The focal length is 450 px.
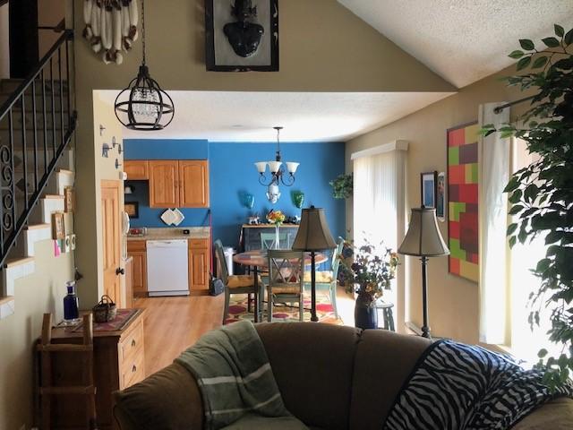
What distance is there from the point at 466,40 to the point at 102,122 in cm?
268

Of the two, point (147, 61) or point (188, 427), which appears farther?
point (147, 61)

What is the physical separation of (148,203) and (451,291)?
5.00 m

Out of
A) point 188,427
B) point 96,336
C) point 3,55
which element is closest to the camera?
point 188,427

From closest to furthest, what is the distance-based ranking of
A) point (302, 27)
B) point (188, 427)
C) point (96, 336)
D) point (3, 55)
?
1. point (188, 427)
2. point (96, 336)
3. point (302, 27)
4. point (3, 55)

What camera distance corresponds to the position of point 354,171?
21.1 feet

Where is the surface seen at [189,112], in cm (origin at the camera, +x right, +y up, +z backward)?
(-92, 97, -428)

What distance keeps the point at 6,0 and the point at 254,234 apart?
4.60m

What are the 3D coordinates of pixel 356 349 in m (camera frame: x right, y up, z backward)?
(0.38, -0.72, -2.42)

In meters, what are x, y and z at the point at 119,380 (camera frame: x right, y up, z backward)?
(-1.07, -1.06, -2.90)

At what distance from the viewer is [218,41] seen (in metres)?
3.27

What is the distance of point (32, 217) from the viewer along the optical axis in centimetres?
291

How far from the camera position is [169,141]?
6.82 meters

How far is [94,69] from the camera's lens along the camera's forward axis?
3.25 metres

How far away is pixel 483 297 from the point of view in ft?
9.35

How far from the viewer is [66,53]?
10.5 ft

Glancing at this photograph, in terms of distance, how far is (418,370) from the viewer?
218cm

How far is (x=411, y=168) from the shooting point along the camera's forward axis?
172 inches

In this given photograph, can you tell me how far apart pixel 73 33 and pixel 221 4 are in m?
1.07

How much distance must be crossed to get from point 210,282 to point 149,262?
95 cm

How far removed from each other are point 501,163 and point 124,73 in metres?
2.62

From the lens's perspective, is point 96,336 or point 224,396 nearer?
point 224,396

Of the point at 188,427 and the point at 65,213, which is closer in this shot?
the point at 188,427
